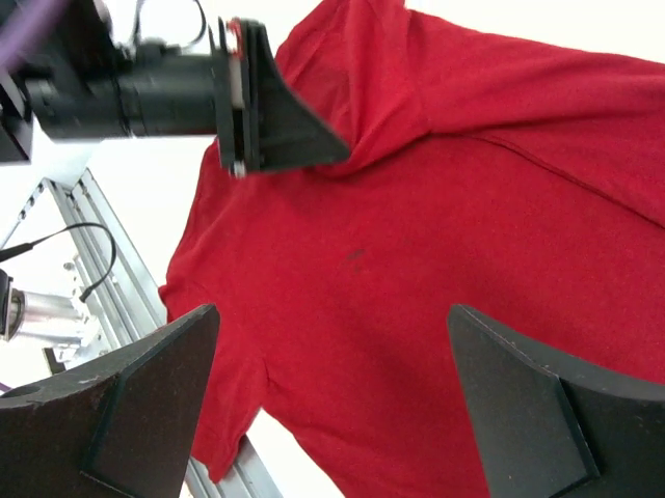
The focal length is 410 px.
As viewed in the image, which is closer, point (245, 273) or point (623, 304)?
point (623, 304)

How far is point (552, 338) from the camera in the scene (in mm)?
261

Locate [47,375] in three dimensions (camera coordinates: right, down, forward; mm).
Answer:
(-387, 165, 538)

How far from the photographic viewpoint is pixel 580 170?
277 mm

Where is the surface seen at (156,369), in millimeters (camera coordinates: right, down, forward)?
(-44, 29, 99)

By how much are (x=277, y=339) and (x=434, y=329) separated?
14.5 cm

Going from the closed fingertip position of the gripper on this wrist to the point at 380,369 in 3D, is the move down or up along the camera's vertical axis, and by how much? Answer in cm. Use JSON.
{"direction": "down", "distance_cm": 6.8}

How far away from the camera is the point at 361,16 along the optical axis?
1.319ft

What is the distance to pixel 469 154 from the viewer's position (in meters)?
0.325

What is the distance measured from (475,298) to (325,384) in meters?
0.139

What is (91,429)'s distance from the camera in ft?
0.240

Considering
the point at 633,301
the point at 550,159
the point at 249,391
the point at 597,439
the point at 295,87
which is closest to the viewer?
the point at 597,439

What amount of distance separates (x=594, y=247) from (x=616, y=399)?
23.7 cm

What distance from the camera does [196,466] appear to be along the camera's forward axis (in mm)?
382

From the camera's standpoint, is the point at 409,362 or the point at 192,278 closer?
the point at 409,362

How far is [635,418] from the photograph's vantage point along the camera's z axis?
58mm

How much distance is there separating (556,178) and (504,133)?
0.179ft

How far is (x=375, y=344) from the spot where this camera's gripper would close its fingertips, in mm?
183

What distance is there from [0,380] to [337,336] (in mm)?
566

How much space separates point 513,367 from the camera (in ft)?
0.316

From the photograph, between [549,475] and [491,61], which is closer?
[549,475]

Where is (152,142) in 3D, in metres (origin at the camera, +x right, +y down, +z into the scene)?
(-0.264, -0.156, 0.578)

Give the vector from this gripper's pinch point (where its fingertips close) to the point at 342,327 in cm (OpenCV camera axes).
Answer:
(0.6, 4.0, 19.4)

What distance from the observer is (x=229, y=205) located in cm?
44.7

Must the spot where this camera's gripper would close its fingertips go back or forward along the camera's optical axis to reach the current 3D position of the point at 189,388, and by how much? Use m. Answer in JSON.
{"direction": "back", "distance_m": 0.028}

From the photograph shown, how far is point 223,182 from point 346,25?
0.211 meters

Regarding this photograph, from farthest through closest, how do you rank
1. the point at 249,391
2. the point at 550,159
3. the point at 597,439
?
the point at 249,391 → the point at 550,159 → the point at 597,439
